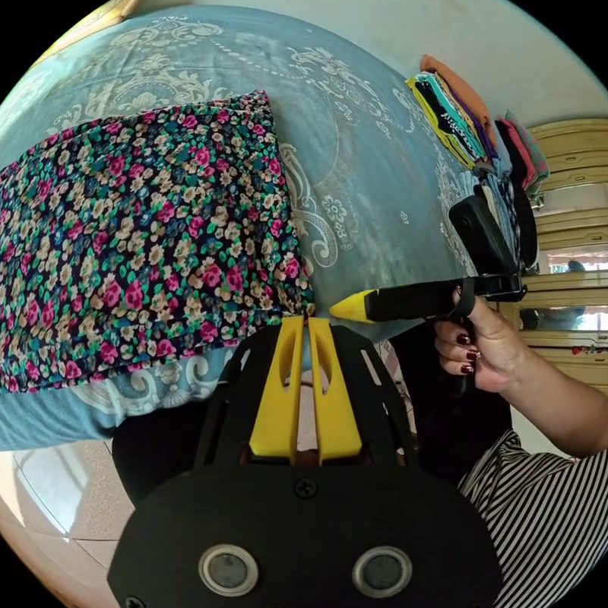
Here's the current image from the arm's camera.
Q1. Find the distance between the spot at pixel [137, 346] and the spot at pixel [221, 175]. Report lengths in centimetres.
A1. ~15.4 centimetres

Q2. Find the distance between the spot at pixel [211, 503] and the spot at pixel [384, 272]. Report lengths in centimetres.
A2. ~28.3 centimetres

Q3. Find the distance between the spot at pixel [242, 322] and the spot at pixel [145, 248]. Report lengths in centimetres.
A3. ~9.5 centimetres

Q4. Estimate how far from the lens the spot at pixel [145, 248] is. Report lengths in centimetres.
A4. That's 13.1 centimetres.

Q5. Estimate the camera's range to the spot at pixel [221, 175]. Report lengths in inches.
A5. About 6.4 inches from the camera.

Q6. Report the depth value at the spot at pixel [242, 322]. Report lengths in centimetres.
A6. Looks like 16.3 centimetres.

